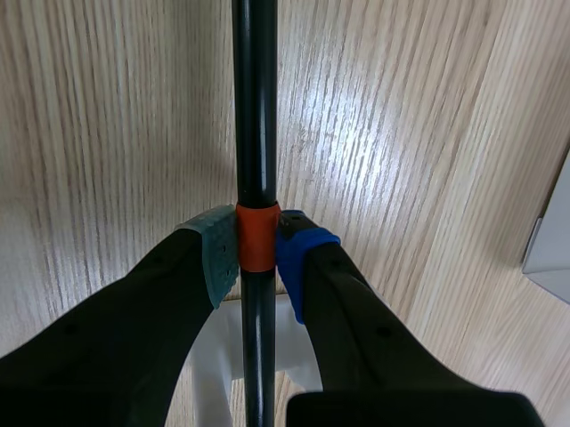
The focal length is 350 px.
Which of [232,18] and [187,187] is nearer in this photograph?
[232,18]

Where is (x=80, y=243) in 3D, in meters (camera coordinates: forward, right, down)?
(0.121, -0.074, 0.011)

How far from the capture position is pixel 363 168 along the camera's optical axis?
0.144m

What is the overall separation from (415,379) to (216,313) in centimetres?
10.0

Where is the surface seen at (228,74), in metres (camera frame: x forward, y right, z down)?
(0.113, -0.020, -0.045)

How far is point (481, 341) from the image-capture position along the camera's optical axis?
22.5cm

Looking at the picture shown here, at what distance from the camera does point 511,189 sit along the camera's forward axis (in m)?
0.175

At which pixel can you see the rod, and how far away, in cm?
[254, 107], 9.0 cm

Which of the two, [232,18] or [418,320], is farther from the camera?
[418,320]

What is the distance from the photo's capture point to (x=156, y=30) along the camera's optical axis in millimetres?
102

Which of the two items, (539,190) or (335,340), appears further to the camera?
(539,190)

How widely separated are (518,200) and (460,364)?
11.8cm

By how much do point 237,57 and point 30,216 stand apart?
0.283ft

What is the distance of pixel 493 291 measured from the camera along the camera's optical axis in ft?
0.676

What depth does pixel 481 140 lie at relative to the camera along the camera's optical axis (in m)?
0.156

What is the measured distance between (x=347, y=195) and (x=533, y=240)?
0.122m

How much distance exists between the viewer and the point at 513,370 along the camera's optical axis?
253 mm

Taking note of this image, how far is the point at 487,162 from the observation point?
0.162 metres
